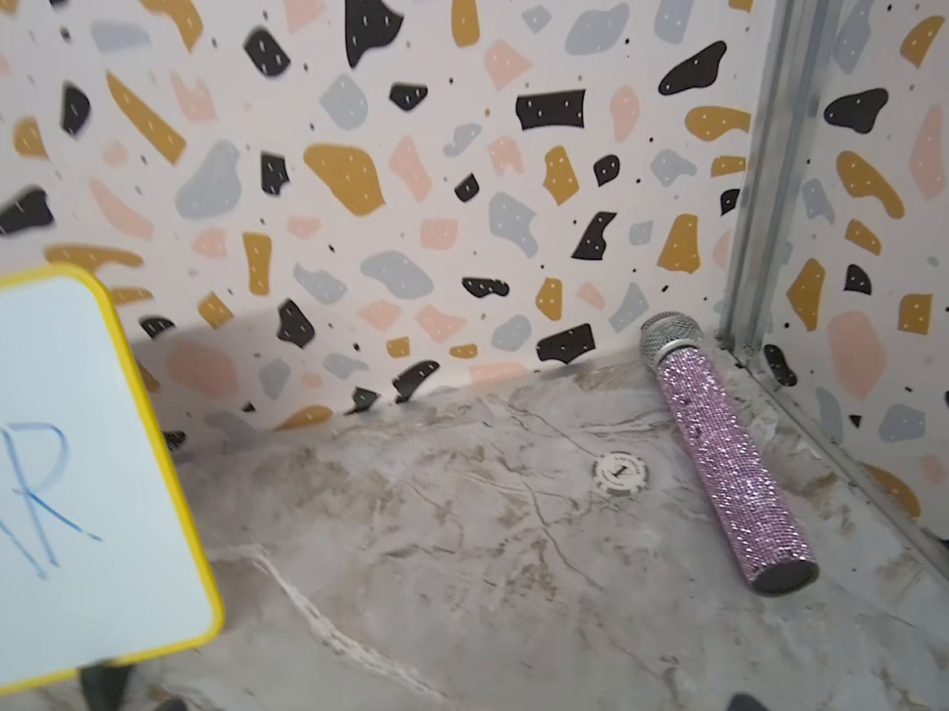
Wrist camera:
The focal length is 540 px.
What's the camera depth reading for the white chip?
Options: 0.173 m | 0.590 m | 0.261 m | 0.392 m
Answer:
0.392 m
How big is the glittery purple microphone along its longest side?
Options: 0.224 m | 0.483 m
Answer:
0.224 m
